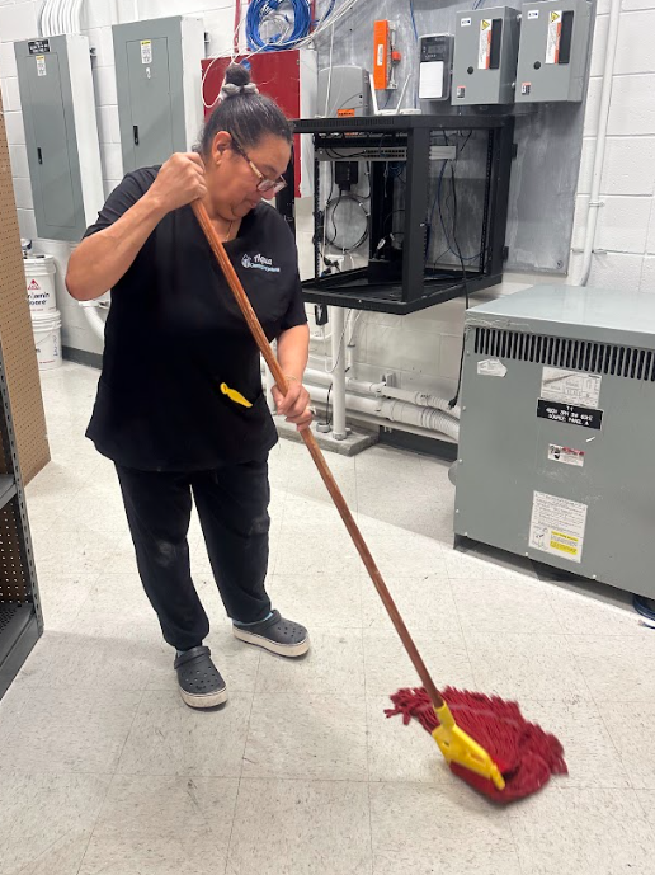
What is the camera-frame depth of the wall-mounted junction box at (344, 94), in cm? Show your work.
Edges: (317, 91), (371, 91)
Physical size across the view ~ 22.2 cm
Size in the image = 371 - 317 = 54 px
Focal length ~ 750 px
Depth = focal length * physical size / size in the image = 750 * 22.2 / 54 = 308.3 cm
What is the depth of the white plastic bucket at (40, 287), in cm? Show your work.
Edges: (37, 255), (45, 312)
Physical size across the view ~ 35.7 cm
Size in the image = sqrt((45 - 37)**2 + (312 - 255)**2) = 58 px
Depth = focal length * physical size / size in the image = 750 * 35.7 / 58 = 461.6 cm
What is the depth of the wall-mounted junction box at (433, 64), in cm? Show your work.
Edges: (436, 34), (435, 101)
Physical size across the view ~ 24.5 cm
Size in the image = sqrt((436 - 435)**2 + (101 - 34)**2) = 67 px
Depth = focal length * physical size / size in the image = 750 * 24.5 / 67 = 274.3 cm
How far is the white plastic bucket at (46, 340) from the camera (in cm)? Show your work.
Edges: (44, 311), (50, 369)
Physical size across the view ~ 36.8 cm
Size in the image = sqrt((50 - 44)**2 + (369 - 311)**2) = 58 px
Depth = focal length * physical size / size in the image = 750 * 36.8 / 58 = 475.9 cm
